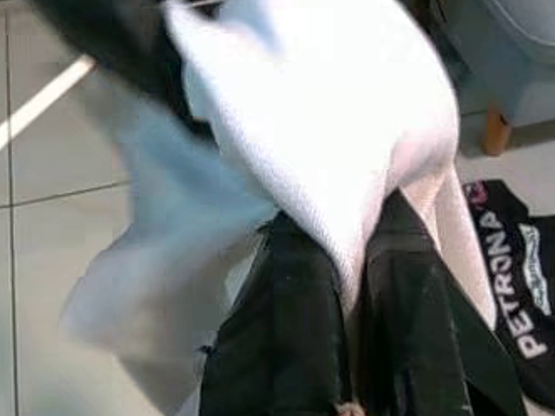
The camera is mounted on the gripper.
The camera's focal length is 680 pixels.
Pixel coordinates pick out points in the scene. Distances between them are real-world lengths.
Operator: How far off is the spot at pixel (x=510, y=96) from the spot at pixel (x=534, y=29)? Tell me briefly.
Robot: Looks like 12.5 centimeters.
Operator: How far off is the spot at pixel (x=413, y=374) from the spot at pixel (x=539, y=415)? Tell me briefly.
Robot: Looks like 88.8 centimeters.
Operator: How far off is the spot at pixel (x=324, y=232) from the spot at pixel (x=7, y=22)? Tell me briefly.
Robot: Looks like 139.4 centimeters.
